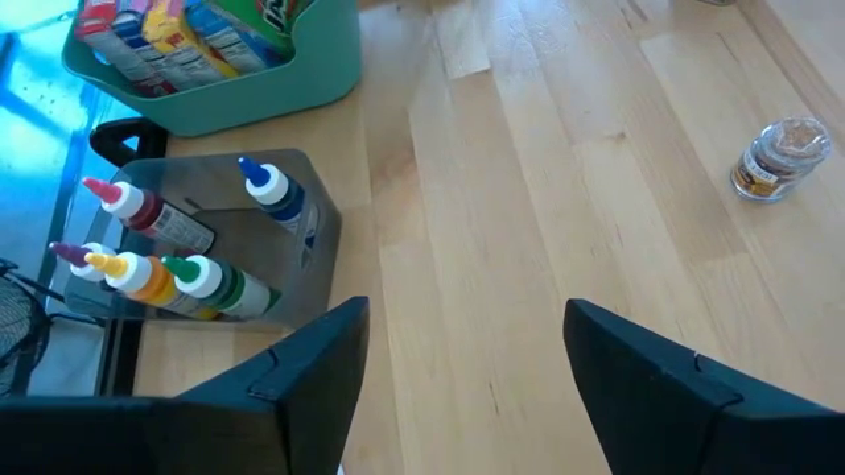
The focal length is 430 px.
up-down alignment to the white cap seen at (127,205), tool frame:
33 mm down.
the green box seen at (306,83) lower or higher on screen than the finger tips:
Higher.
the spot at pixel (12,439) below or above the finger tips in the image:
Below.
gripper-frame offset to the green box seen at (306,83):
132 mm left; 59 mm up; 362 mm forward.
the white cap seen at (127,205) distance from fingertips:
345 mm.
